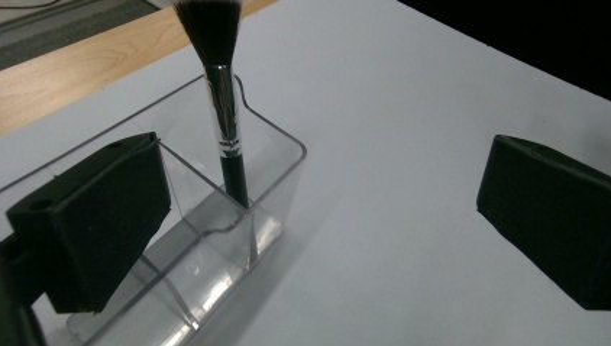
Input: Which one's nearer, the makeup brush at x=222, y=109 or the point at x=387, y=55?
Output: the makeup brush at x=222, y=109
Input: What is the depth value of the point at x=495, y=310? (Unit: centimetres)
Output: ~21.2 cm
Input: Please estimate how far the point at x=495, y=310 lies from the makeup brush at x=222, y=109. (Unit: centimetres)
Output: ~21.9 cm
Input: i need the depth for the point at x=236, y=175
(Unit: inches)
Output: ~6.6 in
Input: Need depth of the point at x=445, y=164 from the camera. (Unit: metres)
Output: ~0.285 m
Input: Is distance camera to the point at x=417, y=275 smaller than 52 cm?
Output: yes
